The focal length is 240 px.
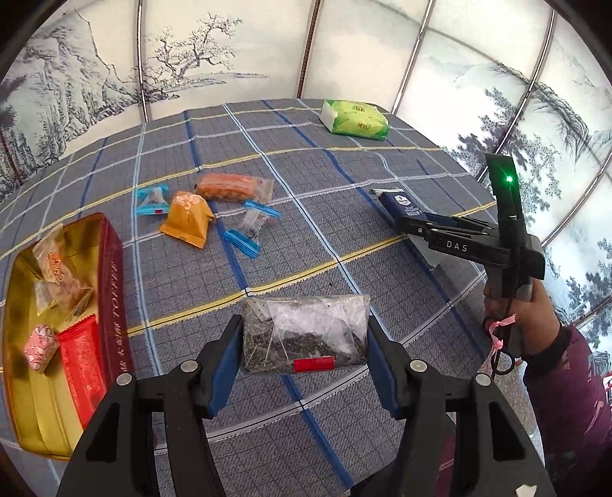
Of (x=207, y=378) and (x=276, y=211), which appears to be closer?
(x=207, y=378)

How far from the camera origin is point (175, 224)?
0.227 m

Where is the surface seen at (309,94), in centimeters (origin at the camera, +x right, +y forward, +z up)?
(1.5, 65.0, 55.9)

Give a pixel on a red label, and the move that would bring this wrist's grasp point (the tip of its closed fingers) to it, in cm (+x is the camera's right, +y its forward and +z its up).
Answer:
(314,364), offset (0.4, -3.6, -1.0)

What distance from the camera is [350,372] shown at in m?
0.186

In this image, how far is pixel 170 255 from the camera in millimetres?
219

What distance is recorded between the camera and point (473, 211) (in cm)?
38.2

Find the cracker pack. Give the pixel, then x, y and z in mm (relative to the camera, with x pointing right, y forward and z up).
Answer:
(400,201), at (123, 280, 76)

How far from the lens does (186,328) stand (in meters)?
0.183

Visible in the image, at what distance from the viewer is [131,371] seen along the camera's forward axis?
0.142 m

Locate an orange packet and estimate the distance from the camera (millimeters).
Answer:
[187,222], 221 millimeters

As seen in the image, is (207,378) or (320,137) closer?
(207,378)

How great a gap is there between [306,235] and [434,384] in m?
0.218

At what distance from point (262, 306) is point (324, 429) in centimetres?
13.2

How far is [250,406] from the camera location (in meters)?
0.157

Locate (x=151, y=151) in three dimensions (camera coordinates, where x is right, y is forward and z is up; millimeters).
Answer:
(-275, 324, 196)

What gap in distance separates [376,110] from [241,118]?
30.1cm

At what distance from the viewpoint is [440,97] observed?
0.679m

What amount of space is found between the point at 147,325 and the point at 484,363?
36.6 cm

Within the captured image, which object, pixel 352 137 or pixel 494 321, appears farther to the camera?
pixel 352 137
